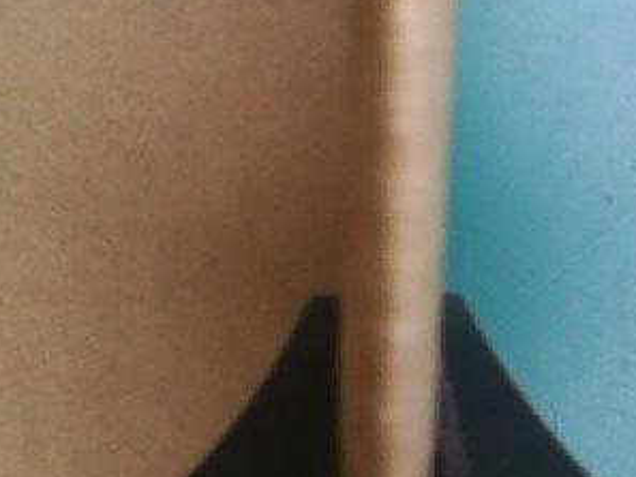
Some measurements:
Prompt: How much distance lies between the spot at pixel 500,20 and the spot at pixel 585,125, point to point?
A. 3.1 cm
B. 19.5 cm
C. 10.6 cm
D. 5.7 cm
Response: A

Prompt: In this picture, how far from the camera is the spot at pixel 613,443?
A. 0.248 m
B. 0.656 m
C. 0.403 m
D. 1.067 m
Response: A

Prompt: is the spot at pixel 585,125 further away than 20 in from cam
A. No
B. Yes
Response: A

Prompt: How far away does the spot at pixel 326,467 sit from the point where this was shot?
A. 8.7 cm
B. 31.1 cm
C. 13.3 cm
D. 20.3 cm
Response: A

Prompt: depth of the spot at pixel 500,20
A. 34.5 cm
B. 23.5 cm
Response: B

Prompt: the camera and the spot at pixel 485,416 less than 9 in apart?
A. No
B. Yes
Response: B

